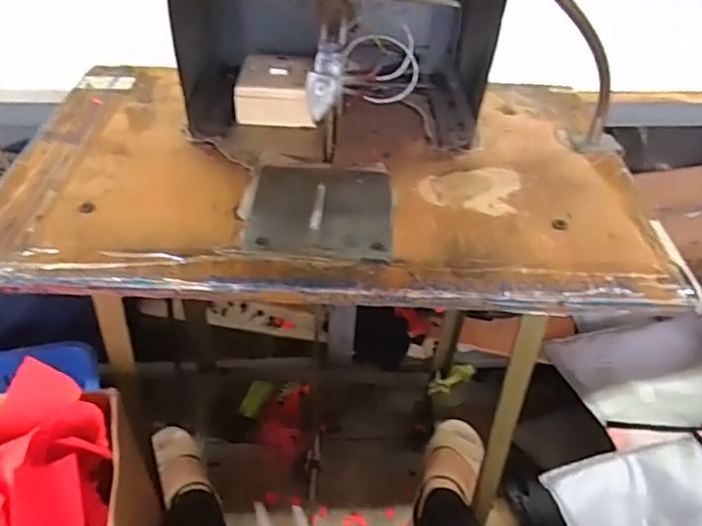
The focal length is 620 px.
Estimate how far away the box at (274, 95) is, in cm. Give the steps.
Opposite edges: (233, 91), (305, 91)
Physical size ≈ 7.9 cm
Size in pixels = 305 − 233 = 72 px
Depth = focal length × physical size / size in pixels = 620 × 7.9 / 72 = 68.0 cm
